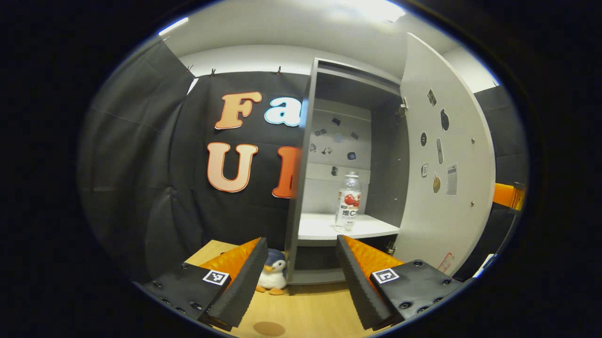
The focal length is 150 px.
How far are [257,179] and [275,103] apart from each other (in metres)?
0.526

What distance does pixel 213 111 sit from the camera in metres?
0.776

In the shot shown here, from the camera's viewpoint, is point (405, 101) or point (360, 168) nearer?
point (405, 101)

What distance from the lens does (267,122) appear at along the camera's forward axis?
31.83 inches

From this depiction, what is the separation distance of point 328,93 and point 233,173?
671 millimetres

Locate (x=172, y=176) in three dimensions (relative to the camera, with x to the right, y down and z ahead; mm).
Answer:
(-788, 44, 682)

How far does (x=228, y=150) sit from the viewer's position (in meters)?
0.776

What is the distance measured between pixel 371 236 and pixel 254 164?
0.673 m

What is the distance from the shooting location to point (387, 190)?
0.514 m

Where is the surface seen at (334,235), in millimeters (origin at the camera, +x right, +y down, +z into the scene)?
(89, 194, 351)

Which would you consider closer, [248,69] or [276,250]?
[276,250]

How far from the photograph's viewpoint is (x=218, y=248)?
662 mm

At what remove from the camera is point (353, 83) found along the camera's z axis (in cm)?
43.8

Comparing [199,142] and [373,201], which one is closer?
[373,201]

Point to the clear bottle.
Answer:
[348,202]

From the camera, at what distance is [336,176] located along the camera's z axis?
0.635 m

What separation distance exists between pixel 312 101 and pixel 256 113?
22.37 inches

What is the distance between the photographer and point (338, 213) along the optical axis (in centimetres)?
39.8
